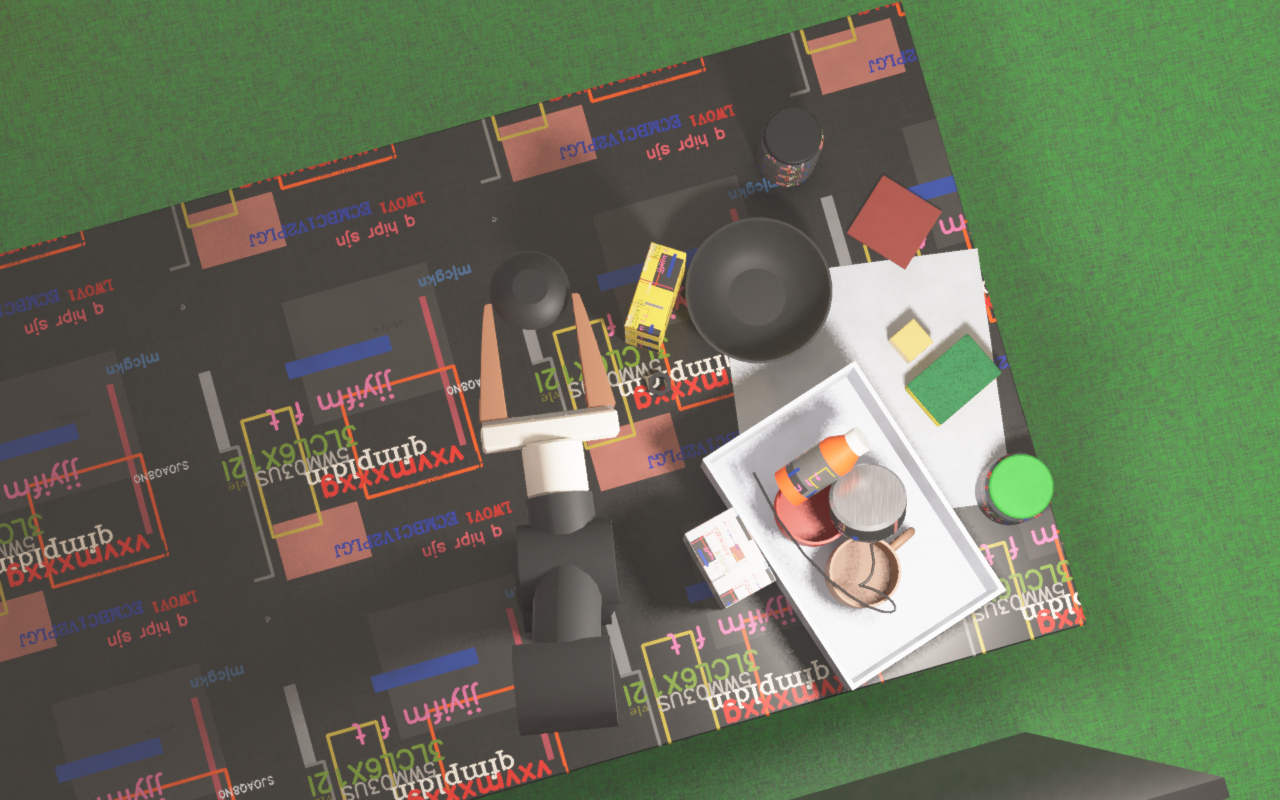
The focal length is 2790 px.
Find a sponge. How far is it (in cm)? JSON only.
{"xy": [952, 380], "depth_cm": 315.0}
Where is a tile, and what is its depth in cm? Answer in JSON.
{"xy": [894, 222], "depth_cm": 319.8}
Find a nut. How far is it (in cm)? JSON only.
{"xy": [653, 378], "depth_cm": 317.5}
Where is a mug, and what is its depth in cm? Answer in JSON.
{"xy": [857, 569], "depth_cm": 316.2}
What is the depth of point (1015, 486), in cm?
305.8
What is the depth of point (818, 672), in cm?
315.9
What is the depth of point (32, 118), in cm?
414.1
